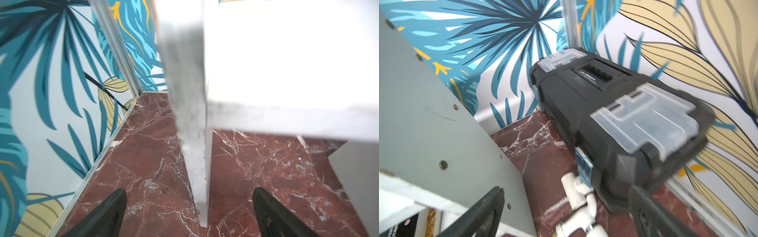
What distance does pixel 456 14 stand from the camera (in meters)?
0.33

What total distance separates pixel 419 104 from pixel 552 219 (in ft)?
0.96

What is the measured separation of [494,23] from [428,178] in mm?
408

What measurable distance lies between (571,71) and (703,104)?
251mm

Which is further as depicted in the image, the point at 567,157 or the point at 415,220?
the point at 567,157

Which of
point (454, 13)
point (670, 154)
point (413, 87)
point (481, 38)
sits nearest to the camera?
point (413, 87)

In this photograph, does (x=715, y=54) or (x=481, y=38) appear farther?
(x=481, y=38)

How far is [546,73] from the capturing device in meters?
0.35

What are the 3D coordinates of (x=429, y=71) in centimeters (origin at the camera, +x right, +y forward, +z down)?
(-17.0, 16.6, -5.3)

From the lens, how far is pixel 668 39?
9.15 inches

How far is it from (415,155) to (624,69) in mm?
337

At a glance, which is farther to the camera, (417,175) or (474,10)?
(474,10)

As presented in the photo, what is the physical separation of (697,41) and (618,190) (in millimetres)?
236

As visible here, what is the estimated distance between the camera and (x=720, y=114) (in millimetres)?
215

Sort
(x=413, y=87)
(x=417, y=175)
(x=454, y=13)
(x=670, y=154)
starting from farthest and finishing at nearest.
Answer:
1. (x=454, y=13)
2. (x=670, y=154)
3. (x=413, y=87)
4. (x=417, y=175)

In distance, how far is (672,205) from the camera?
10.60 inches

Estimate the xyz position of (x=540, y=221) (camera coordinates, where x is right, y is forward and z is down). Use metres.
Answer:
(-0.053, 0.288, 0.212)

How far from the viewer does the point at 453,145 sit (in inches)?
5.59

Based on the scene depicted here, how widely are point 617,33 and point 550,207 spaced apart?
0.41 meters

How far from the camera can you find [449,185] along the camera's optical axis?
4.41 inches

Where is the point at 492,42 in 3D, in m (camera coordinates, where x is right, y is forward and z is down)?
(-0.213, 0.391, -0.203)

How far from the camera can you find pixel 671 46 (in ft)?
0.76

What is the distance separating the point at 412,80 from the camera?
0.13m
